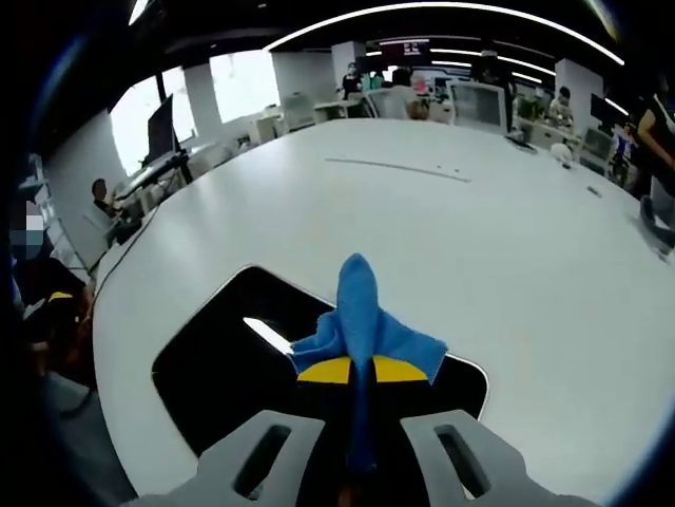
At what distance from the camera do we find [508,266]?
0.174m

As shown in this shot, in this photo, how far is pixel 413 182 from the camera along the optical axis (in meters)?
0.318

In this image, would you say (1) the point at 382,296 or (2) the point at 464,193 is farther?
(2) the point at 464,193

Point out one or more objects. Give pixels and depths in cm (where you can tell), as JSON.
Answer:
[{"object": "blue cleaning cloth", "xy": [359, 312], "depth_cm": 12.2}, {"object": "dark mirror", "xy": [227, 370]}]

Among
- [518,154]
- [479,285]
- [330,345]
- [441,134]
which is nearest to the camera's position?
[330,345]

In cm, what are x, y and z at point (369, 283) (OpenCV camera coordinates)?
(1.1, 1.5, 13.4)

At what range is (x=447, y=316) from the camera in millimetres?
148

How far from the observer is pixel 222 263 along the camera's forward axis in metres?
0.224

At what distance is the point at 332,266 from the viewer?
200 millimetres

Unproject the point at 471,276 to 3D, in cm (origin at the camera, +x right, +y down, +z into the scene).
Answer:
(10.5, 1.5, 17.2)

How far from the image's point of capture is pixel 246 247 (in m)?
0.240

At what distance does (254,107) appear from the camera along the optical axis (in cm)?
391.7

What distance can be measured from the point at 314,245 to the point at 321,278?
48 millimetres

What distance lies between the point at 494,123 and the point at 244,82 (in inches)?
202.39

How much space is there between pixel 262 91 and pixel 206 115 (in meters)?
1.450

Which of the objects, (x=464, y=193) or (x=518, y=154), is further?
(x=518, y=154)

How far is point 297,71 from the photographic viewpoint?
13.544ft

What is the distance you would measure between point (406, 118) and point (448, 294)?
1.933 meters
